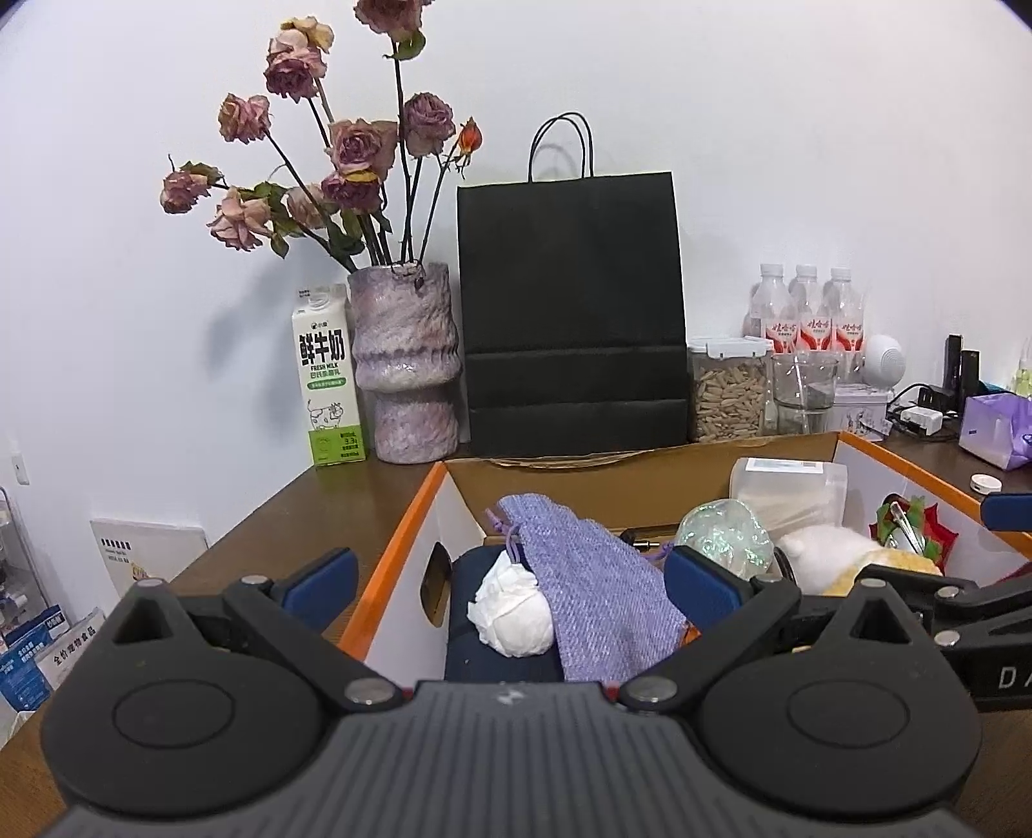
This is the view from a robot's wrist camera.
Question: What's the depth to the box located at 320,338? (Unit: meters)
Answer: I'd estimate 0.573 m.

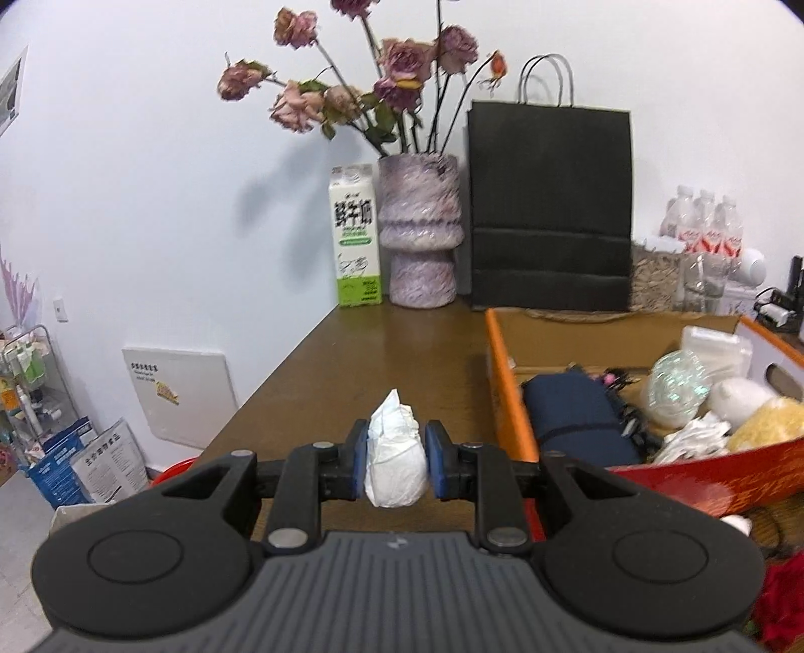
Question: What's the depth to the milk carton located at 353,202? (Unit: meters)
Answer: I'd estimate 0.571 m.

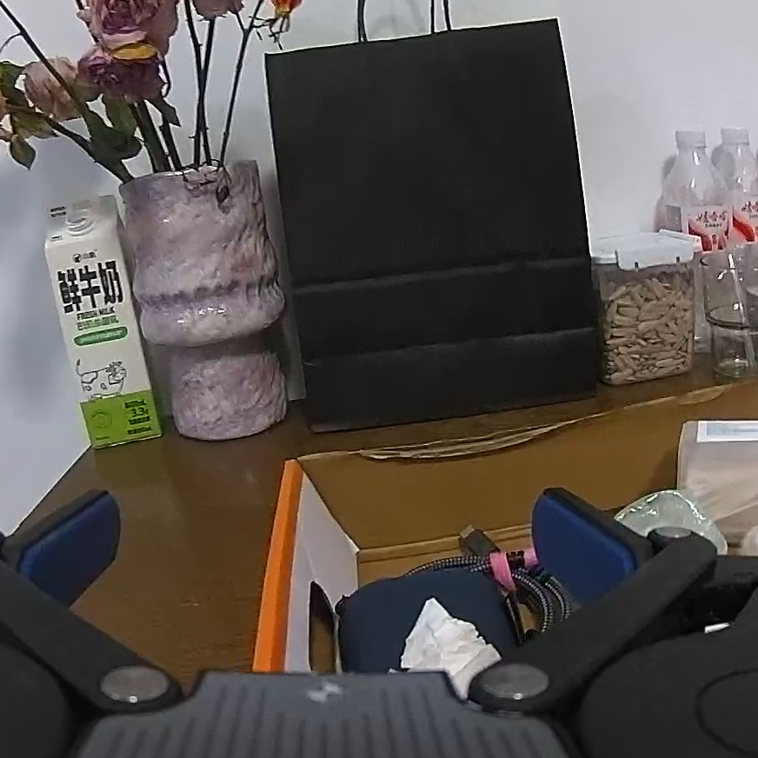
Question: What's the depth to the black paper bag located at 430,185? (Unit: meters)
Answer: I'd estimate 0.523 m.

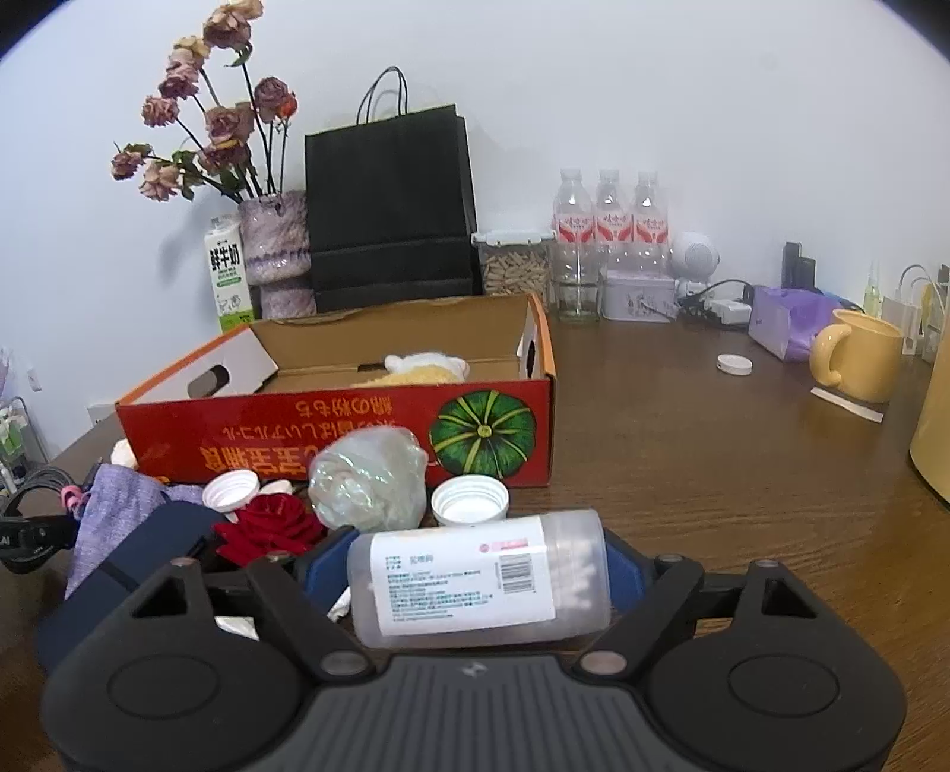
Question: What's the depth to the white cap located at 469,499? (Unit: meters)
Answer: I'd estimate 0.233 m.

